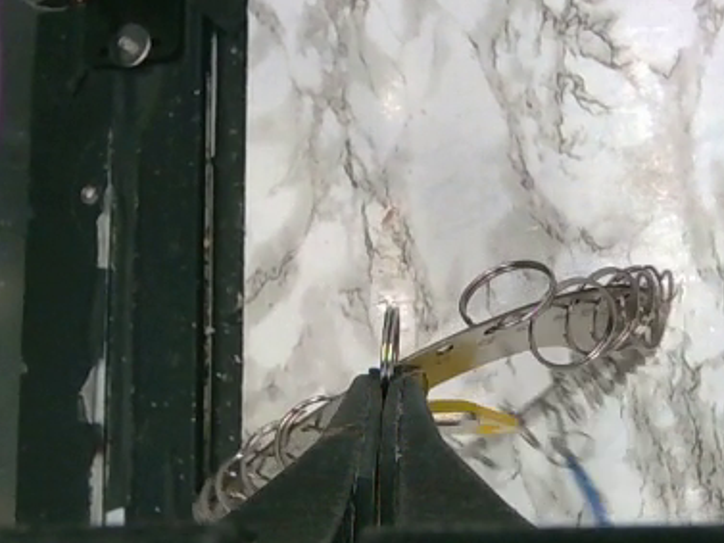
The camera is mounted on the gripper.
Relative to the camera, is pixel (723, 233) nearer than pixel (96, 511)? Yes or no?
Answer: Yes
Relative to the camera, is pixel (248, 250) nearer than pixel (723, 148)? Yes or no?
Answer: No
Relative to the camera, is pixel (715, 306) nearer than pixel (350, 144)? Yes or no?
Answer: Yes
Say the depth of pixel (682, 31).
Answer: 15.8 inches.
